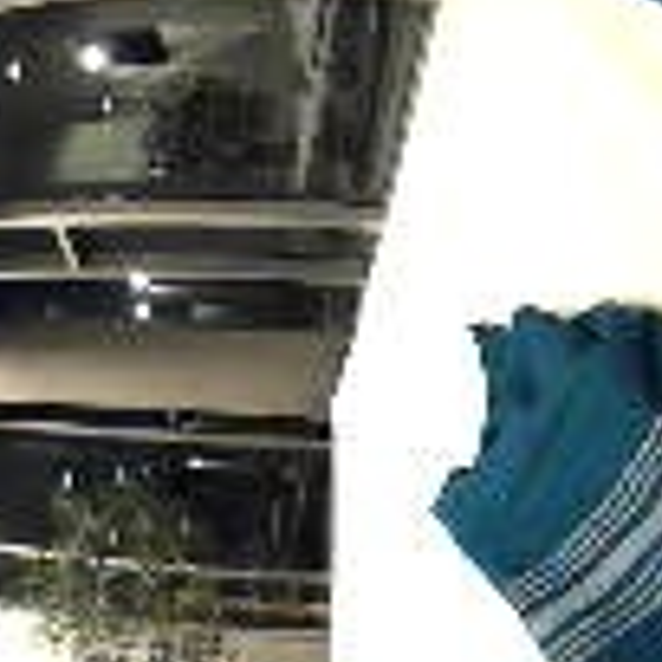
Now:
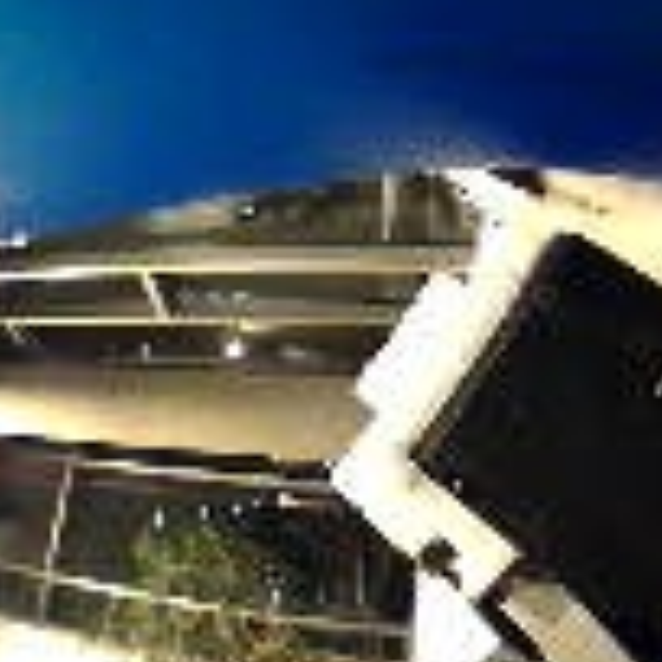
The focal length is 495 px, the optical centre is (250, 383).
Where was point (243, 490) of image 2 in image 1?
[152, 445]
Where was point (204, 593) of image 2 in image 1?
[122, 544]
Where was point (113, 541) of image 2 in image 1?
[26, 503]
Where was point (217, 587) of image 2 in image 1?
[135, 537]
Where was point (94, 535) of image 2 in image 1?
[6, 497]
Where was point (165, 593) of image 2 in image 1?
[83, 547]
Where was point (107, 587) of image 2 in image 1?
[23, 548]
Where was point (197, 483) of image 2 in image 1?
[107, 439]
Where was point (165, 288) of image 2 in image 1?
[80, 244]
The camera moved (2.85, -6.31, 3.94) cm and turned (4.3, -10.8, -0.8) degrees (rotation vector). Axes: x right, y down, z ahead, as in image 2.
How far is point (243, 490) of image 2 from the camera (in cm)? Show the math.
Same point in image 1: (152, 445)
Lens distortion: small
Corrected for the turn = (152, 445) rotated by (-4.3, 10.8, 0.8) degrees = (245, 481)
Disparity in y = 481 - 490 = -9 px, too small to triangulate
Depth by eye ≈ 352.2 cm
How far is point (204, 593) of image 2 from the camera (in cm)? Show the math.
Same point in image 1: (122, 544)
Lens distortion: too large to triangulate
Depth by eye ≈ 233.8 cm
